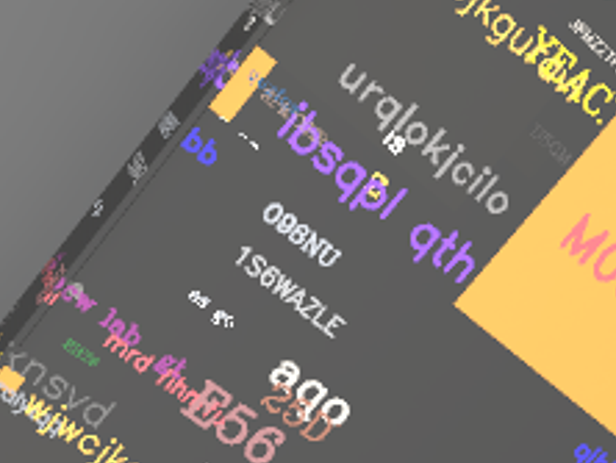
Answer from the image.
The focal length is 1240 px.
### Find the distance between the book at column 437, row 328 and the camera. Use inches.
about 6.2 inches

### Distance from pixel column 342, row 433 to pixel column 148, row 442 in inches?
about 1.0 inches

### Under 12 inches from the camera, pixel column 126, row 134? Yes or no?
yes

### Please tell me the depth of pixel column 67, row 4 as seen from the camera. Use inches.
about 6.1 inches

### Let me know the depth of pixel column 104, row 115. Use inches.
about 6.3 inches

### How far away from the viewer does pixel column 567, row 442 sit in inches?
about 6.5 inches

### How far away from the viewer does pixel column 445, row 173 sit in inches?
about 6.0 inches

